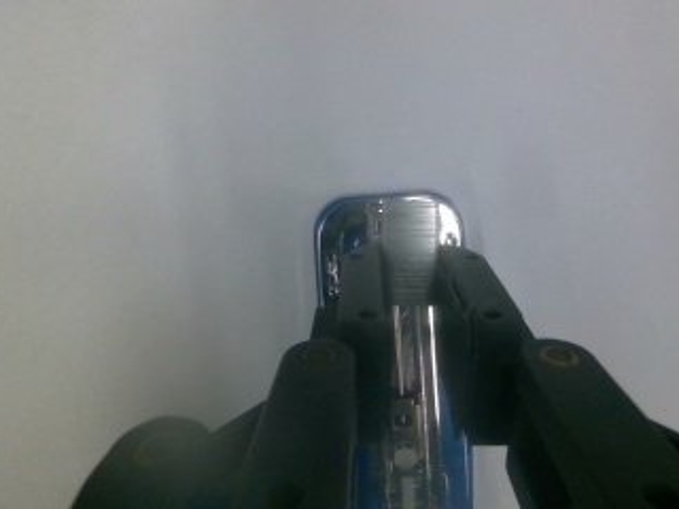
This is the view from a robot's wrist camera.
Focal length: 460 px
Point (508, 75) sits 182 mm from the camera.
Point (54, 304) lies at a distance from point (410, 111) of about 165 mm.
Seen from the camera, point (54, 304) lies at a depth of 194 mm.
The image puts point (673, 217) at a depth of 174 mm.
